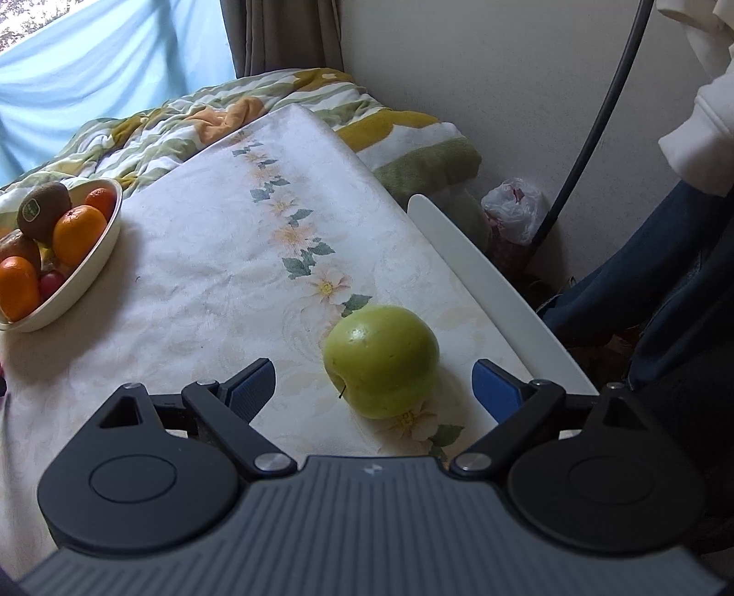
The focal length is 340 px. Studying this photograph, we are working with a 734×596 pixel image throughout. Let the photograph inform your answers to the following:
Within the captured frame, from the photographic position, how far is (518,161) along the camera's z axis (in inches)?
26.67

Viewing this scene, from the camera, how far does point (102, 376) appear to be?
0.172m

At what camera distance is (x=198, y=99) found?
911mm

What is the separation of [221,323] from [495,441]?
0.603 ft

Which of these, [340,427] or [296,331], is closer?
[340,427]

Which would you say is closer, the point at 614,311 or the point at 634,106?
the point at 614,311

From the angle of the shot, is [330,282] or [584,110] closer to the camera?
[330,282]

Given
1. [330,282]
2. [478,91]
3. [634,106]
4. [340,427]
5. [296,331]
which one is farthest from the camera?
[478,91]

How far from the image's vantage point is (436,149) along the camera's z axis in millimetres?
505

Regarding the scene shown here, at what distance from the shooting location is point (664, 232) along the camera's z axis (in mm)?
213

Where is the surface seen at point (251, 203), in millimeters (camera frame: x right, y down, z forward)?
(-102, -67, 276)

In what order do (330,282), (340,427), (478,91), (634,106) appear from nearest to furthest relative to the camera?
(340,427)
(330,282)
(634,106)
(478,91)

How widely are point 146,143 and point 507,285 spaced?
39.07 inches

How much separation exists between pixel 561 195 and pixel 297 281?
1.336 feet

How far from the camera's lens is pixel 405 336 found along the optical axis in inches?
5.10

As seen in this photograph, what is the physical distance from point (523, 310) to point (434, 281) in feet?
0.201

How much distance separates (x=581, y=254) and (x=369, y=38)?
0.930m

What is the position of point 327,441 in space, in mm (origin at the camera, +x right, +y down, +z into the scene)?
(-22, 80, 158)

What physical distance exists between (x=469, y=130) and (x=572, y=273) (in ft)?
1.396

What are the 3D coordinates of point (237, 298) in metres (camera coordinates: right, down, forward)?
(-0.088, 0.011, 0.214)

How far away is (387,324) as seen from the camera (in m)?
0.130

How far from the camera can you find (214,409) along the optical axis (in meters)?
0.075

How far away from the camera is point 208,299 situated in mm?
213
